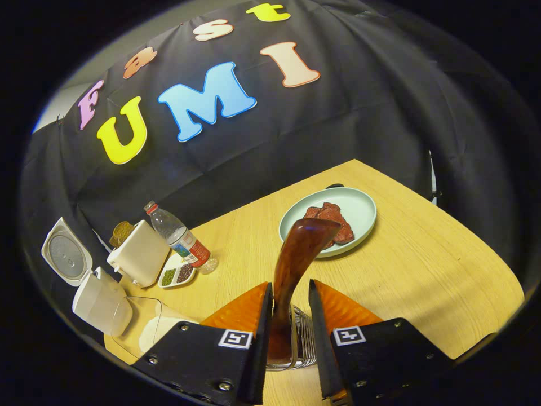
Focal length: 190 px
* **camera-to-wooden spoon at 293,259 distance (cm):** 9.1
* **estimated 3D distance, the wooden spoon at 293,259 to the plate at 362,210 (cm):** 25.6
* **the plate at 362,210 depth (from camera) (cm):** 29.6
